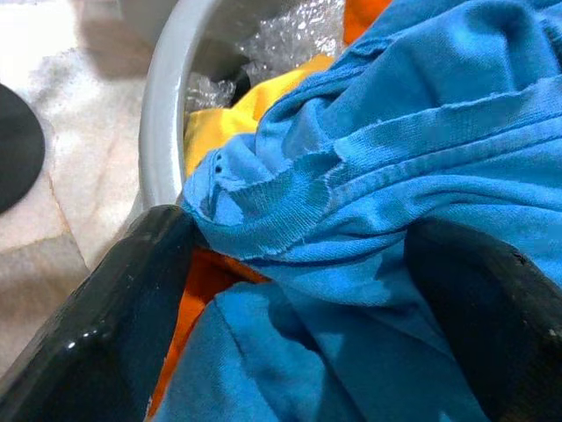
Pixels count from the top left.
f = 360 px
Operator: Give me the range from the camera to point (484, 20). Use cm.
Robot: 9.8 cm
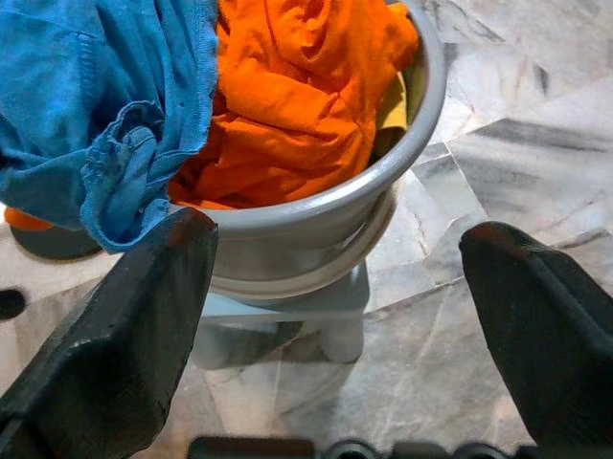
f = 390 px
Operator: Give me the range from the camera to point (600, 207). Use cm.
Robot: 91.1 cm
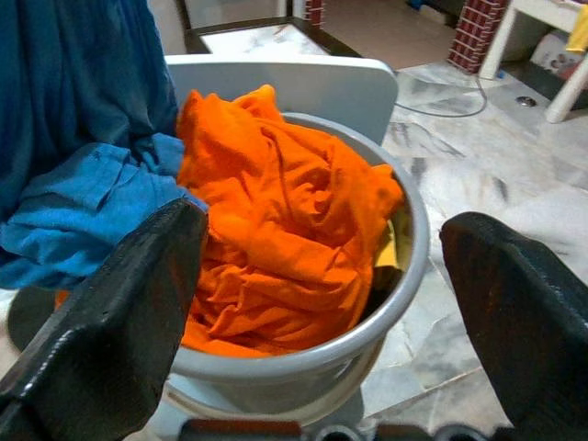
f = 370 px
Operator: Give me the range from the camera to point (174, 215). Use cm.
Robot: 8.5 cm
